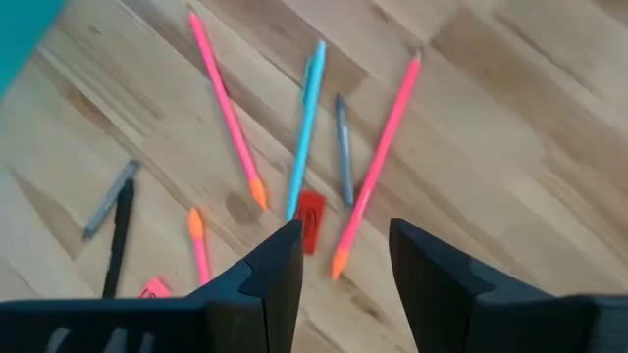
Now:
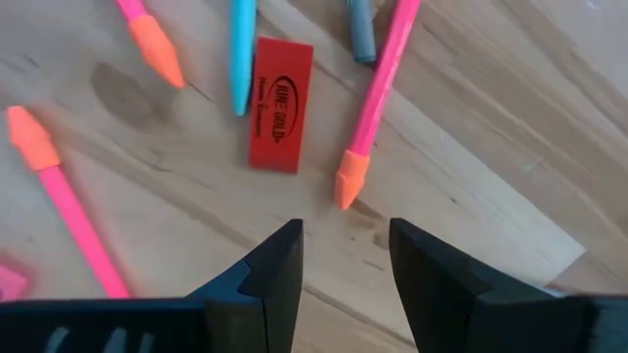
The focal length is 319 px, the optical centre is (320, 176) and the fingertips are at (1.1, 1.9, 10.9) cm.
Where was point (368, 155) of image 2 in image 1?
[349, 249]
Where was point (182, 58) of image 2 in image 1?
[267, 195]
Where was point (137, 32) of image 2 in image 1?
[250, 181]
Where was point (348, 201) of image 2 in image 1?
[337, 272]
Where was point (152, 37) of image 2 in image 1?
[256, 185]
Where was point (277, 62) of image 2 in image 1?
[309, 201]
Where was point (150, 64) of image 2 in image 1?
[253, 196]
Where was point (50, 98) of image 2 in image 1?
[207, 205]
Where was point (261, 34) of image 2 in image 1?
[303, 188]
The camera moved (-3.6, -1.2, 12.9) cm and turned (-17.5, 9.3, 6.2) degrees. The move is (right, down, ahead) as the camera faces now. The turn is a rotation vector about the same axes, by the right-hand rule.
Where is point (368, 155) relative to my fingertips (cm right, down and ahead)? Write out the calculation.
In image 1: (349, 249)
Lens distortion: small
Without the rotation = (349, 249) rotated by (17.5, -9.3, -6.2) degrees = (299, 150)
Parallax in x = 299 - 368 = -69 px
Pixels from centre = 299 - 320 = -21 px
Depth = (focal length * move right - pixels from centre * move ahead) / parallax = (319 * (-3.6) - (-21) * 12.9) / (-69) = (-1148.4 - (-270.9)) / (-69) = -877.5 / (-69) = 12.7 cm
Right of the camera = (x - centre x) * depth / focal length = (368 - 320) * 12.7 / 319 = 1.9 cm
Down from the camera = (y - centre y) * depth / focal length = (155 - 176) * 12.7 / 319 = -0.8 cm
From the fingertips = (right, down, depth) - fingertips = (1.9, -0.8, 12.7) - (1.1, 1.9, 10.9) = (0.8, -2.7, 1.8) cm
Between the fingers? no
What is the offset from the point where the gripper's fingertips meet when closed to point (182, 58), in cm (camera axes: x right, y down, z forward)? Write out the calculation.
In image 1: (267, 195)
Lens distortion: small
Without the rotation = (267, 195) rotated by (17.5, -9.3, -6.2) degrees = (206, 104)
Parallax in y = 104 - 58 = 46 px
Pixels from centre = 104 - 176 = -72 px
Depth = (focal length * move down - pixels from centre * move ahead) / parallax = (319 * (-1.2) - (-72) * 12.9) / 46 = (-382.8 - (-928.8)) / 46 = 546 / 46 = 11.9 cm
Right of the camera = (x - centre x) * depth / focal length = (182 - 320) * 11.9 / 319 = -5.1 cm
Down from the camera = (y - centre y) * depth / focal length = (58 - 176) * 11.9 / 319 = -4.4 cm
From the fingertips = (right, down, depth) - fingertips = (-5.1, -4.4, 11.9) - (1.1, 1.9, 10.9) = (-6.2, -6.3, 1.0) cm
Between the fingers? no
